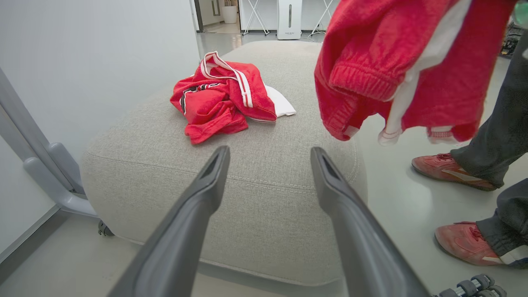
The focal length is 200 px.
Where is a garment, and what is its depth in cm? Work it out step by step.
Pixel: (220, 95)
Endpoints: (174, 106), (262, 81)
Size in the image = sqrt((262 - 174)^2 + (106 - 81)^2) = 91 px
Actual size: about 16.8 cm
Depth = focal length * actual size / size in the image = 200 * 16.8 / 91 = 36.9 cm
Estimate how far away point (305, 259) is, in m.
0.315
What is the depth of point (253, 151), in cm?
32.2
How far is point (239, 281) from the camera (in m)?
0.477
